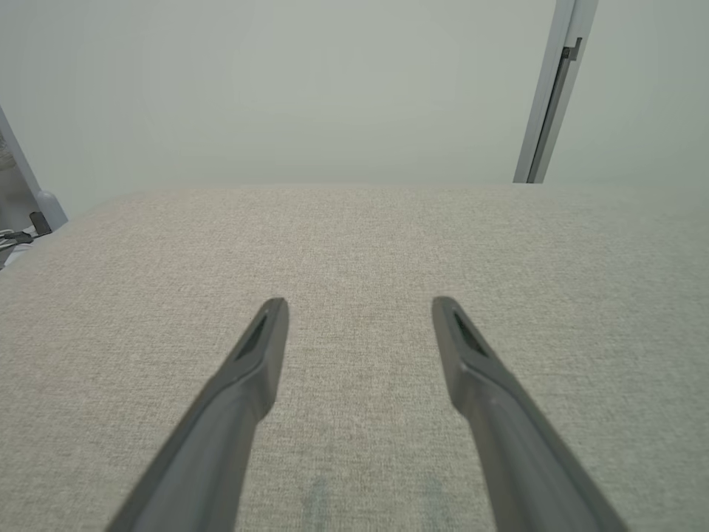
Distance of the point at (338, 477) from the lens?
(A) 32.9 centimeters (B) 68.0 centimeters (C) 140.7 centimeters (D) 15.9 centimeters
(D)
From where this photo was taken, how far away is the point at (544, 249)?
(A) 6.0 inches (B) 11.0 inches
(B)
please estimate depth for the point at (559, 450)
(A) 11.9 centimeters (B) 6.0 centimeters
(B)
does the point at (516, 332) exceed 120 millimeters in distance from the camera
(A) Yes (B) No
(A)
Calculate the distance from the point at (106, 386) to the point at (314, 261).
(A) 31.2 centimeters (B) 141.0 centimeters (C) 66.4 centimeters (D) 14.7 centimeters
(D)
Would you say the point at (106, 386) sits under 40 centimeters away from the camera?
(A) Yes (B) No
(A)
